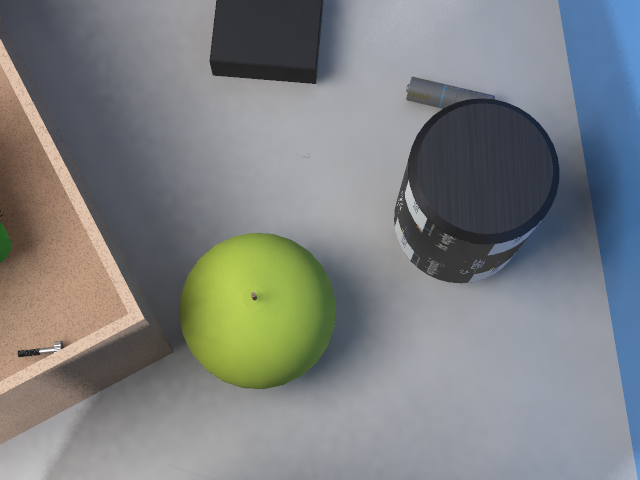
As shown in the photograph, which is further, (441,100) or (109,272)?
(441,100)

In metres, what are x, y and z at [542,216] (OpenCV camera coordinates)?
(0.108, -0.011, 0.569)

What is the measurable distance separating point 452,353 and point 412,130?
0.436 feet

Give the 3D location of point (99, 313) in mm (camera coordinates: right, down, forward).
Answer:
(-124, 41, 662)

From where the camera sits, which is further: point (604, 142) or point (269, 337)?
point (604, 142)

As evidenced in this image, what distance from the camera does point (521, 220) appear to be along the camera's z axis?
22.26 inches

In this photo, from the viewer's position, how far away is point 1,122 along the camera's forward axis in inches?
27.03

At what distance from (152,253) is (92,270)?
0.035 m

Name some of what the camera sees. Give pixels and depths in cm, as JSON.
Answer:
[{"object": "bolt", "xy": [41, 350], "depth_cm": 65.1}, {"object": "battery", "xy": [439, 93], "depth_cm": 68.1}]

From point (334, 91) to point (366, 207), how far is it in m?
0.073

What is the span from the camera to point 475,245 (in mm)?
571

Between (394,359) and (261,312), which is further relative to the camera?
(394,359)

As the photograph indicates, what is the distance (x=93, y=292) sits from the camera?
665 mm

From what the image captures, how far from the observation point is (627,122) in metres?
0.597

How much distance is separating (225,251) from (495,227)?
140 millimetres

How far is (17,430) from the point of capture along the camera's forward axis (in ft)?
2.088

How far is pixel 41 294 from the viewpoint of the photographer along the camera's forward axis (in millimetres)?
664

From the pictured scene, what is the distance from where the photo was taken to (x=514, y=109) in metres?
0.579
